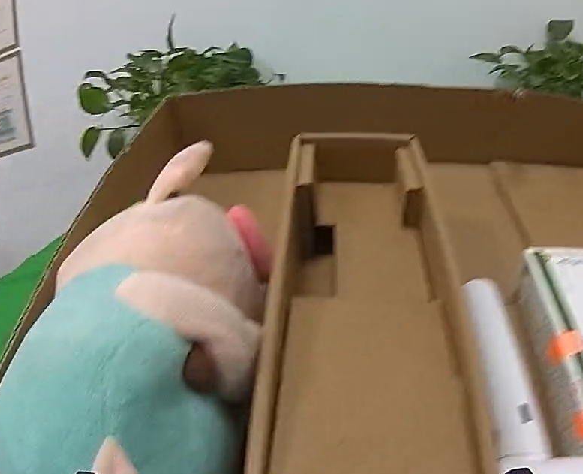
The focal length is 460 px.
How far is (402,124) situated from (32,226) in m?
1.31

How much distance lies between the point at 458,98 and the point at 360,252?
0.19 meters

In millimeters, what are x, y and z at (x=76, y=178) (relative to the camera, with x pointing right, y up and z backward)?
(-625, 195, -1259)

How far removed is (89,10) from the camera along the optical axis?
1.09 meters

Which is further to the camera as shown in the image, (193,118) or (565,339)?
(193,118)

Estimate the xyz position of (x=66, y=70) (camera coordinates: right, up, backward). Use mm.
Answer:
(-626, 501, -1154)

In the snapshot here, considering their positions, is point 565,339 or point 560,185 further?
point 560,185

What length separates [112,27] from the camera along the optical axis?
1.11m

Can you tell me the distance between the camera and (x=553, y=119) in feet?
1.17

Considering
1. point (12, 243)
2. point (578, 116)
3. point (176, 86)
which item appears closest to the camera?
point (578, 116)

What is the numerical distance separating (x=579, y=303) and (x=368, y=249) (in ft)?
0.39

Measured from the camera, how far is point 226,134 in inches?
14.97

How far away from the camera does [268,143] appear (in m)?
0.38

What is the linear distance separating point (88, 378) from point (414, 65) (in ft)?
3.80

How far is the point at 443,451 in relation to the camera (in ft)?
0.44

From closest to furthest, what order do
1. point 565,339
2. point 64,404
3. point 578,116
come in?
point 64,404 → point 565,339 → point 578,116

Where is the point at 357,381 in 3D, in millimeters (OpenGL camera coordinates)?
(24, -51, -160)

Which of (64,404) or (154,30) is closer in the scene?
(64,404)

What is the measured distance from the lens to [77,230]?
0.790 ft

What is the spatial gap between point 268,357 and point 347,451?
43 mm

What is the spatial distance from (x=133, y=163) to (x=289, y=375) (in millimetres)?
210

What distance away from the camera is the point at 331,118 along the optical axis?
0.36m

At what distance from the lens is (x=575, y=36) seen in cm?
100.7
